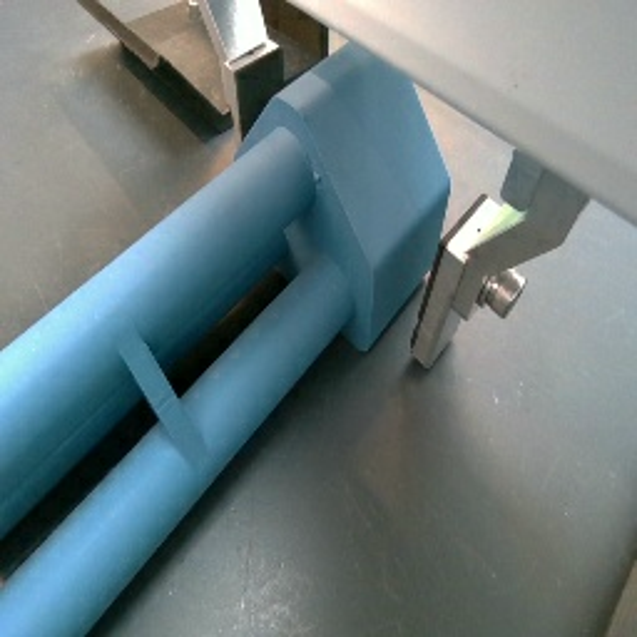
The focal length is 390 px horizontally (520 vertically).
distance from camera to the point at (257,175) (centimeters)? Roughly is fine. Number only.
10
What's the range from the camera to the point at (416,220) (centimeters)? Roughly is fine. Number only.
12
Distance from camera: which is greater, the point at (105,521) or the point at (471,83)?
point at (105,521)
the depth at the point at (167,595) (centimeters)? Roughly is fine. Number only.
10
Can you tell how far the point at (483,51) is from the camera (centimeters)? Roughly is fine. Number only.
6
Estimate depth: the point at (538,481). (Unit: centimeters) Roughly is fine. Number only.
11
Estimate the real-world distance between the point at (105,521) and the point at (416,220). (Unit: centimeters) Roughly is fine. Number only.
10
